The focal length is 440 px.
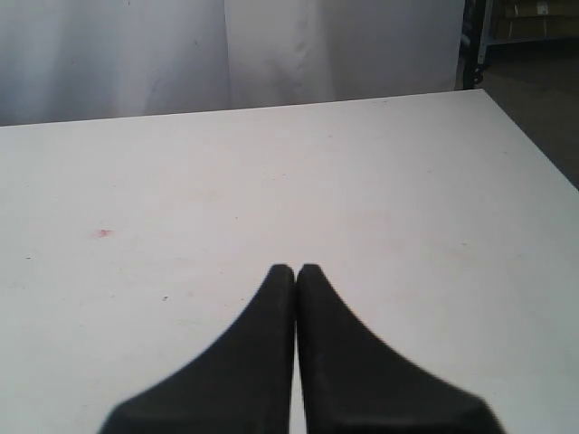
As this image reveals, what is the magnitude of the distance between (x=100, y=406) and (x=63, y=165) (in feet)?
1.221

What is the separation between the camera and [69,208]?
49.4 centimetres

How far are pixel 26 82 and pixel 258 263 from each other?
0.640m

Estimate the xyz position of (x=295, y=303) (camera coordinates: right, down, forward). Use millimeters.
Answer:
(2, 24, 100)

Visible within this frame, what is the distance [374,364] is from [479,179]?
448 millimetres

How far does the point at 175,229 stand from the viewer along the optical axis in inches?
17.60

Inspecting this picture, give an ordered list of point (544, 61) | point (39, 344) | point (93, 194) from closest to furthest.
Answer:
point (39, 344) → point (93, 194) → point (544, 61)

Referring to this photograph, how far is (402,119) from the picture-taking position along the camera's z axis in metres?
0.605

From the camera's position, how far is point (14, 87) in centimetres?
79.2

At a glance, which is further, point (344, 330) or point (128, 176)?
point (128, 176)

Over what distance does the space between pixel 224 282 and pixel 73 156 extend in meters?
0.341

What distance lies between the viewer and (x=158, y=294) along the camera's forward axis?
37.4 cm

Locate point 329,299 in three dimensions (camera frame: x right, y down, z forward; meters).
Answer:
(0.009, 0.021, 0.095)

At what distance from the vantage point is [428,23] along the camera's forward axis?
764mm

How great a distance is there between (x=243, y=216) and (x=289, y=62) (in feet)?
1.262

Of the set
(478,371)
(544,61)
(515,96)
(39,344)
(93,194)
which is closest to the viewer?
(478,371)

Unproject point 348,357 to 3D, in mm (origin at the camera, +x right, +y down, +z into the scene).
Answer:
(10, 25, 71)

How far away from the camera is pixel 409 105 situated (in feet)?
2.105

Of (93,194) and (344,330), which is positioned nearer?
(344,330)

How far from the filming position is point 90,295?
0.380 meters

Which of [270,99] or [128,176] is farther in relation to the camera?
[270,99]

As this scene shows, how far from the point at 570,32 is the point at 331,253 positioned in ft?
8.740

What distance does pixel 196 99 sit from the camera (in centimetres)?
79.5
